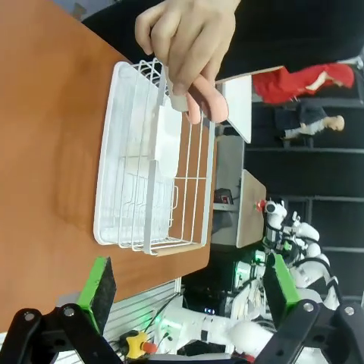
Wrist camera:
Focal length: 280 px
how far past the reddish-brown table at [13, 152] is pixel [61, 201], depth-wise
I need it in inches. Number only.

3.8

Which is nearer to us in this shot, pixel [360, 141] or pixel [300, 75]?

pixel [300, 75]

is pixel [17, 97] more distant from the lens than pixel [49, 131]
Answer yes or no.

No.

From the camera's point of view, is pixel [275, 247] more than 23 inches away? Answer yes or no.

Yes.

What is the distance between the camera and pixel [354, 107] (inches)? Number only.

173.9

